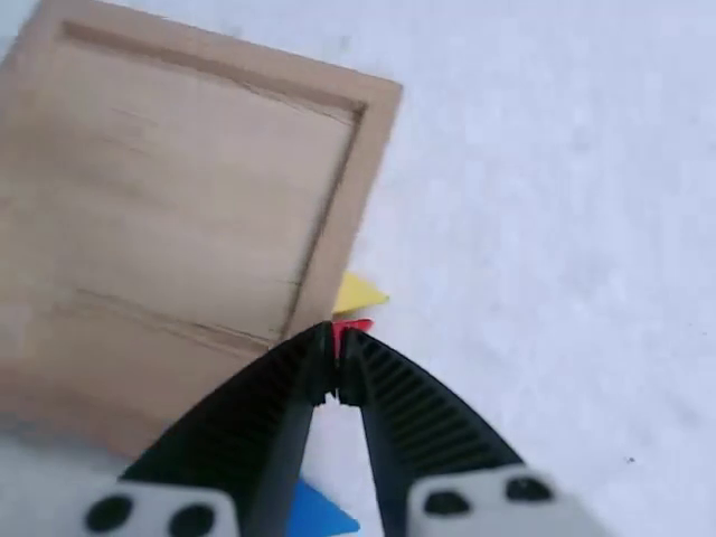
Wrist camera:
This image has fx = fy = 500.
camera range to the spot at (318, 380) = 114 millimeters.
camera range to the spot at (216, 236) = 157 millimeters.
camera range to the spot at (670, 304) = 158 millimeters.
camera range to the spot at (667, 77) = 168 millimeters.
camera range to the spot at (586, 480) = 149 millimeters.
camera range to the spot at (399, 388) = 106 millimeters.
